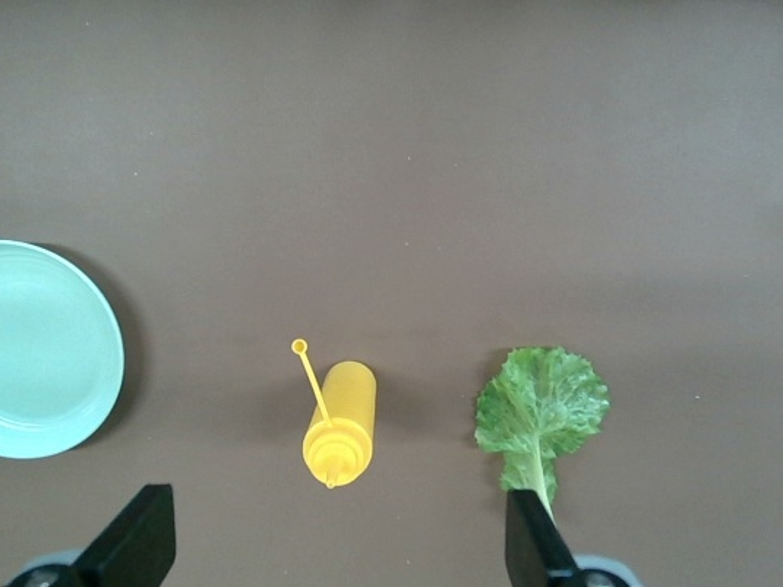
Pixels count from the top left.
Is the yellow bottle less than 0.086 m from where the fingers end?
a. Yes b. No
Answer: b.
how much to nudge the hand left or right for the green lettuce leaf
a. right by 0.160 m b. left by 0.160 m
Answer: a.
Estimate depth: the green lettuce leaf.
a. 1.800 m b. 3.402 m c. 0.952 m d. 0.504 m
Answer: d.
